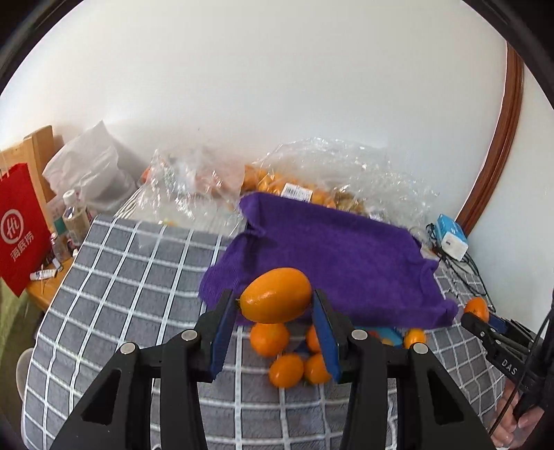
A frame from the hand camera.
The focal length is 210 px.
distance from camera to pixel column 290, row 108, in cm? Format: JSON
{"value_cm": 40.3}

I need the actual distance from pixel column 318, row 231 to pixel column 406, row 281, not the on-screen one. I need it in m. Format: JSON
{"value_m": 0.186}

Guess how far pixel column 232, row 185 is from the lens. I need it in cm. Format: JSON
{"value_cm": 34.5}

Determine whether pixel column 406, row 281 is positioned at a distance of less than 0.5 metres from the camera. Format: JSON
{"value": true}

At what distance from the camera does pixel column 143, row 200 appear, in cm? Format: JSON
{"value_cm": 28.1}

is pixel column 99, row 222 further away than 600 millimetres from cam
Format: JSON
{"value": false}

